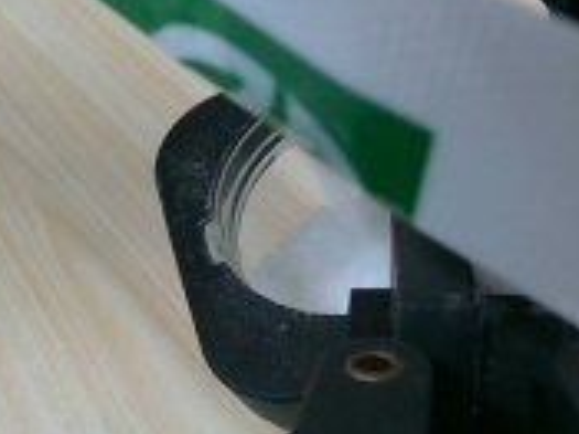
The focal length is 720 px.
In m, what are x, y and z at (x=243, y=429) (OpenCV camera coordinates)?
(-0.012, 0.058, 0.202)

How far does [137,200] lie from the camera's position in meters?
0.261

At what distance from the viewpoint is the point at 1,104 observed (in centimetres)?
31.3

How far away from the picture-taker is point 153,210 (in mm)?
256

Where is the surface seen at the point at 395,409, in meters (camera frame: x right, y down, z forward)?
(0.010, 0.018, 0.066)

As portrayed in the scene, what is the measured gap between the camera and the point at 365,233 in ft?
0.738

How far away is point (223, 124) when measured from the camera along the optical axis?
0.153 metres

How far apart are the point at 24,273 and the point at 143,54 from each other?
10.3 centimetres

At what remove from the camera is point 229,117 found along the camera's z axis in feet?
0.503

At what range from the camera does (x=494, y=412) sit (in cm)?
8.0

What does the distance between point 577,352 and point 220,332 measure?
0.200ft

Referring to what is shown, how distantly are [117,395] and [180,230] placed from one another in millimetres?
98

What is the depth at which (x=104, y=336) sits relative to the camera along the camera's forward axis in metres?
0.233

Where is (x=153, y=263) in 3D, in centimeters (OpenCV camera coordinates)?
(-4.3, 1.5, 24.4)

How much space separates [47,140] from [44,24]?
7.3 centimetres

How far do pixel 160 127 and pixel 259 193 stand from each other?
5.6 cm

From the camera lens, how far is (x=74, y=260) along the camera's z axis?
25.4 centimetres

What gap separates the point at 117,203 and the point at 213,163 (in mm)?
124
